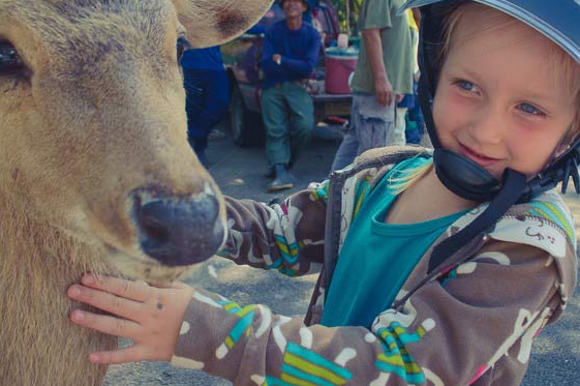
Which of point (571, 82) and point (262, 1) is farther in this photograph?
point (262, 1)

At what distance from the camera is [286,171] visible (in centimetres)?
806

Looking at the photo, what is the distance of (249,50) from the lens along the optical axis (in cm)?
989

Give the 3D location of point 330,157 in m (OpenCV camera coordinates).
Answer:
(0.60, -0.52, 9.49)

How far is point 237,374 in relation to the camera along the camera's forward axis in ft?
4.80

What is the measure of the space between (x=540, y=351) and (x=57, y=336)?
336cm

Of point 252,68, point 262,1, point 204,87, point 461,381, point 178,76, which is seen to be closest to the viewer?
point 461,381

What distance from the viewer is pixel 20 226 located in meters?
1.67

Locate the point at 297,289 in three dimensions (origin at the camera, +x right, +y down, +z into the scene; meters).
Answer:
(0.06, 0.73, 4.94)

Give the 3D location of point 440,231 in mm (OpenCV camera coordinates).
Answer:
(410, 104, 1731)

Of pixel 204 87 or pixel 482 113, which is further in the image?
pixel 204 87

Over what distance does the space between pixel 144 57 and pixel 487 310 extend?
1.02 m

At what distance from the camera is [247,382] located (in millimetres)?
1466

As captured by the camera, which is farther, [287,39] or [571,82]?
[287,39]

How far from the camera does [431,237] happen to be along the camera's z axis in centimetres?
174

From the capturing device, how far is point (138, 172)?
1313 millimetres

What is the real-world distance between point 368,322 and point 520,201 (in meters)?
0.55

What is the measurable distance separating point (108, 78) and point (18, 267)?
55 cm

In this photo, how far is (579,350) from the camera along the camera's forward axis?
409 cm

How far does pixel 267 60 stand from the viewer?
8230mm

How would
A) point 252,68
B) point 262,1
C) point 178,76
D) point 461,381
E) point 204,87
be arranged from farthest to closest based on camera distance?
point 252,68, point 204,87, point 262,1, point 178,76, point 461,381

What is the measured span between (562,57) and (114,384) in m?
3.17

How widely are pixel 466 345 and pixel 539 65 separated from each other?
0.70 meters
